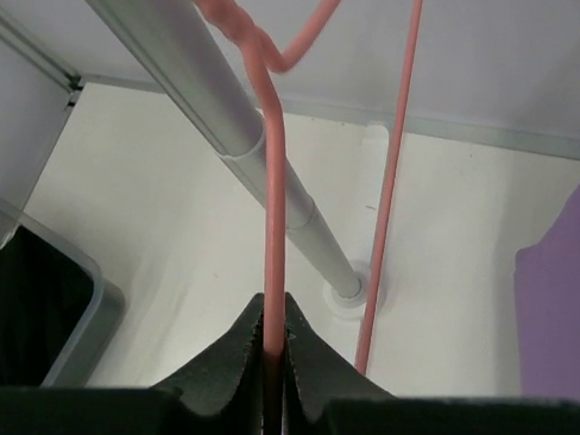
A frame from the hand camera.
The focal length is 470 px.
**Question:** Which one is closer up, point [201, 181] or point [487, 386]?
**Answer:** point [487, 386]

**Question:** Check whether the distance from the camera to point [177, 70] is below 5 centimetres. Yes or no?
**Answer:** no

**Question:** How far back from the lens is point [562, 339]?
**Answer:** 29.9 centimetres

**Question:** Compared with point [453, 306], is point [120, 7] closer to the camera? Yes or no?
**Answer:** yes

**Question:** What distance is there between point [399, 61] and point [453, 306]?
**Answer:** 23.9 centimetres

